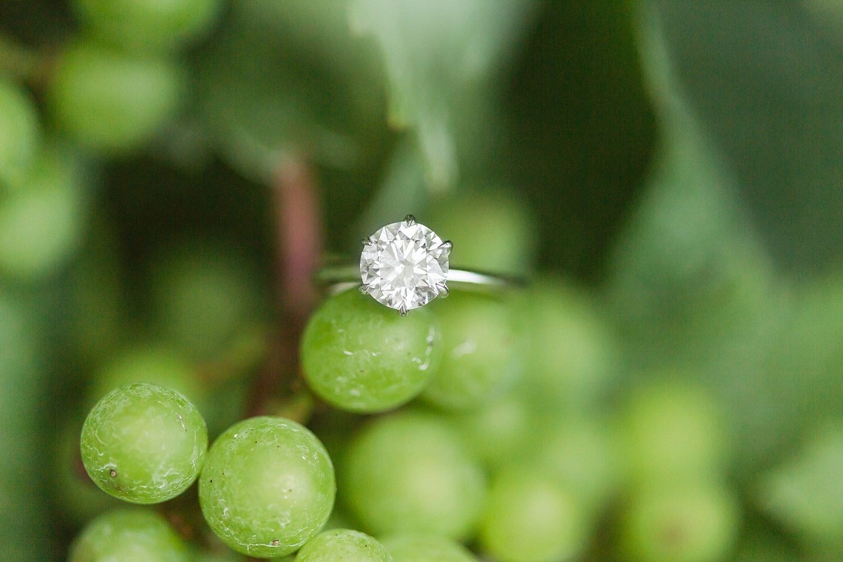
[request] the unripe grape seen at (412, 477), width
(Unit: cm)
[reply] About 1.3 centimetres across.
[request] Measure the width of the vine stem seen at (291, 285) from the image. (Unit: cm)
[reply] Close to 0.4 centimetres.
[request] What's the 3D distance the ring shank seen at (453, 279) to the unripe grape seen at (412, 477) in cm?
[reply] They're about 1.8 centimetres apart.
